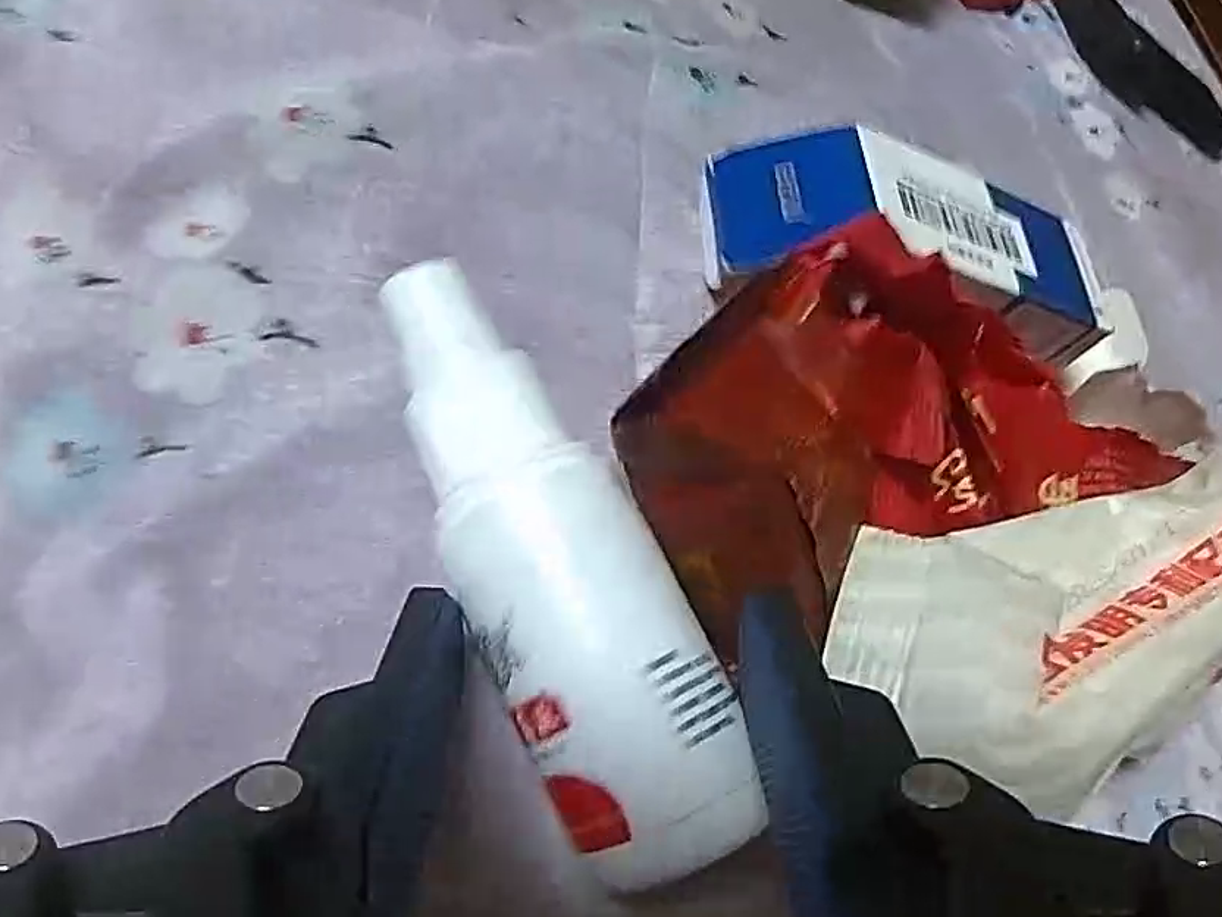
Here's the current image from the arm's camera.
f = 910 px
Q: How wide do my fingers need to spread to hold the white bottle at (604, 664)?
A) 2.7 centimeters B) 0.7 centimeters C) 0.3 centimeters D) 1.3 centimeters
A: A
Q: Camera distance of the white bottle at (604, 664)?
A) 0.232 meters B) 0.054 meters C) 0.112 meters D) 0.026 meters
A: C
